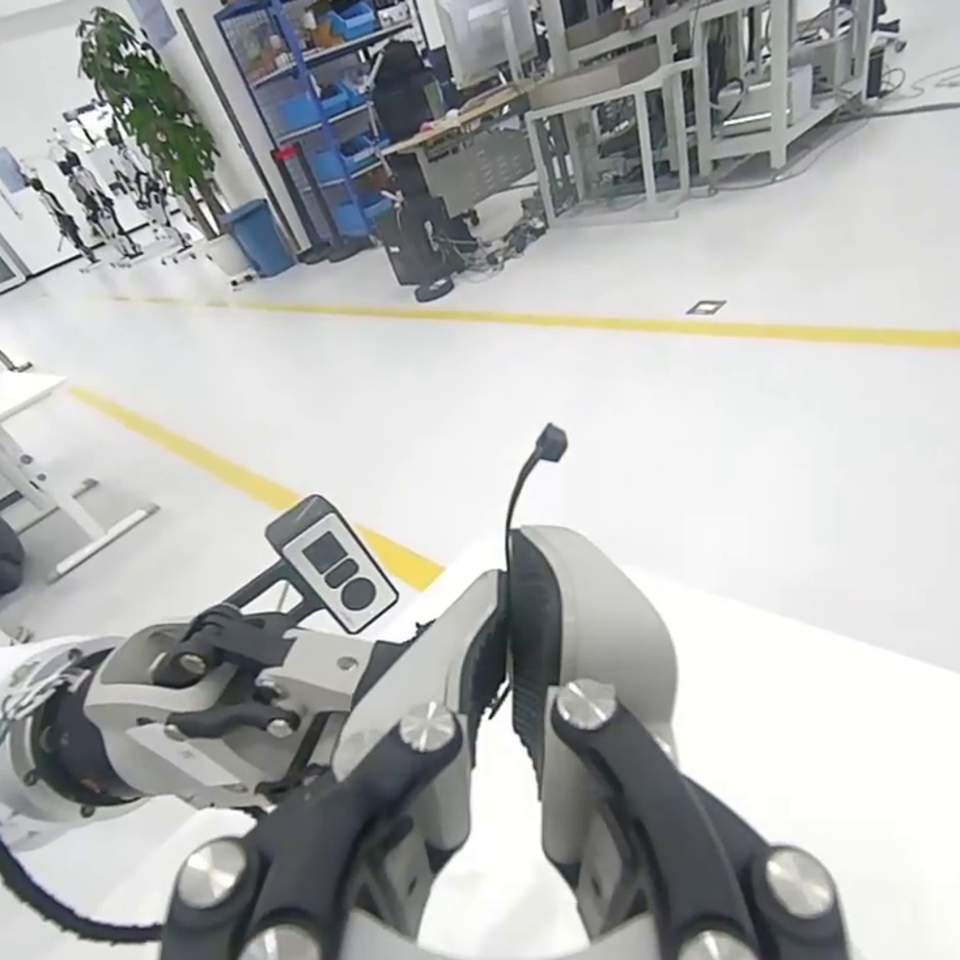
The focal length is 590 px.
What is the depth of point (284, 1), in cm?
394.7
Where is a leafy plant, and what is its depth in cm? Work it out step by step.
Location: (120, 64)
Edge pixels: (134, 138), (187, 98)
Apparent span = √((187 - 134)² + (138 - 98)²) = 66 px
Actual span ≈ 50.4 cm
Distance from the camera = focal length × actual span / apparent span = 590 × 50.4 / 66 = 450.5 cm
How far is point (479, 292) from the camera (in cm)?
333.4
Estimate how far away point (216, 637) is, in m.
0.184
